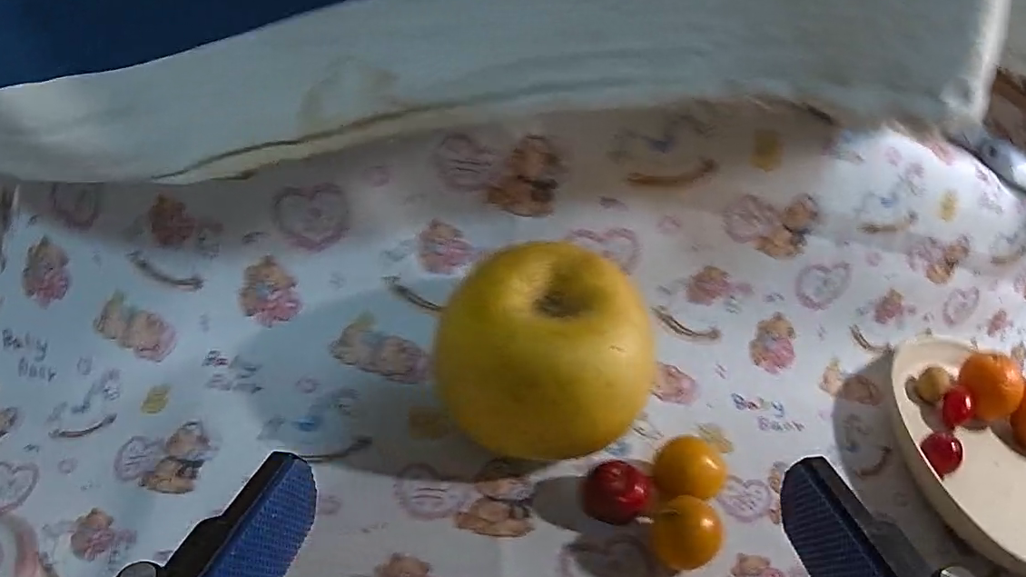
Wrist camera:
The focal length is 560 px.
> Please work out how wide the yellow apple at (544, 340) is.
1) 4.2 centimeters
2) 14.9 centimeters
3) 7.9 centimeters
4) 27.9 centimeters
3) 7.9 centimeters
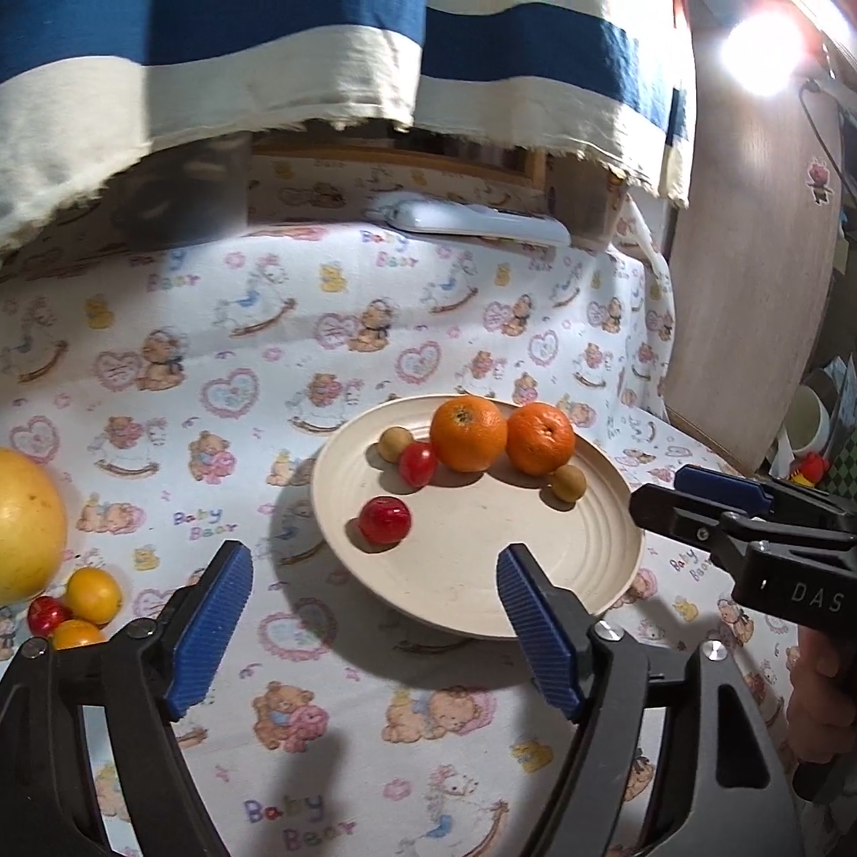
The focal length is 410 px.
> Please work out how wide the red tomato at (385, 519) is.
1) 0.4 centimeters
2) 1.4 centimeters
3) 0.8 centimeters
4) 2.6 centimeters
4) 2.6 centimeters
